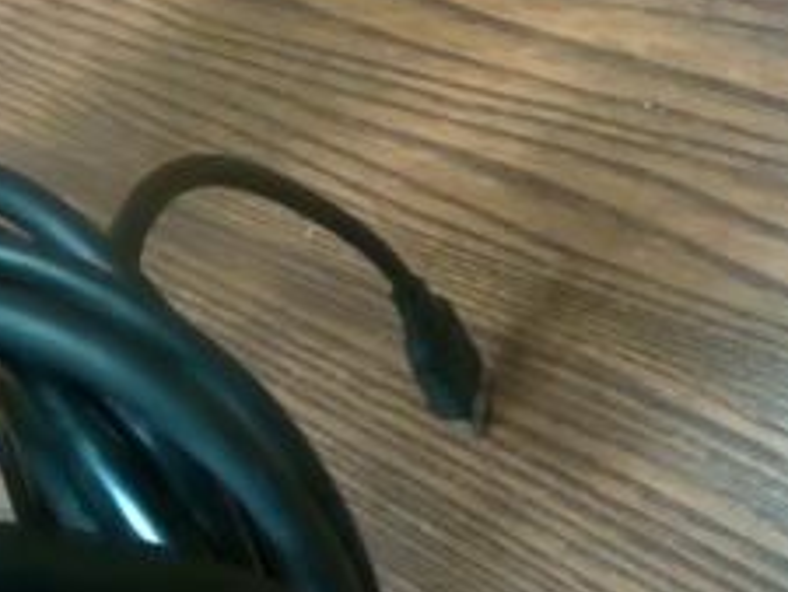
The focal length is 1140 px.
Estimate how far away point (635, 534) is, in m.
0.218
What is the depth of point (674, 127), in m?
0.230
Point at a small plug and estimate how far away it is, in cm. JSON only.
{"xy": [443, 352], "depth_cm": 23.8}
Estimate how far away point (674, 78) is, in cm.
23.2
